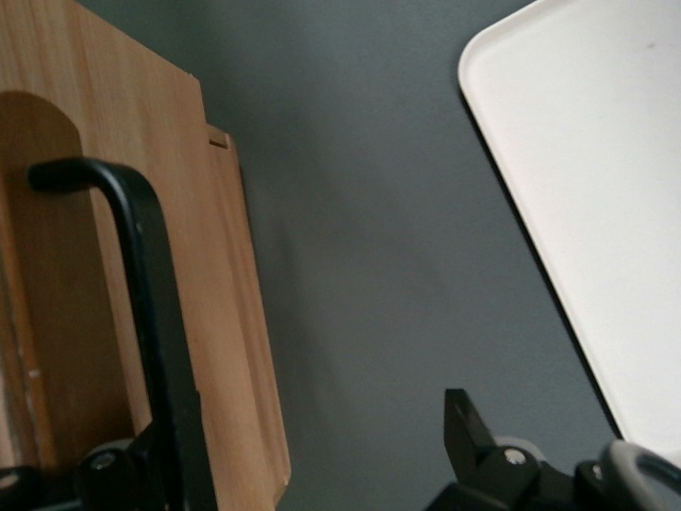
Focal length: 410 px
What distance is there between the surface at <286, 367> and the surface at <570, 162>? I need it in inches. Just about 12.1 in.
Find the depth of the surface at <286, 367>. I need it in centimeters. The camera is 39.5 cm from the surface at <286, 367>.
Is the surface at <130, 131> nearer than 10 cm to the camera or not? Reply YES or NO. NO
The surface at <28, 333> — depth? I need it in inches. Around 4.4 in.
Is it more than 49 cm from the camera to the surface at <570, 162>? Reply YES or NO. NO
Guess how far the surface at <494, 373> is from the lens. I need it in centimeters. About 35.3 cm.
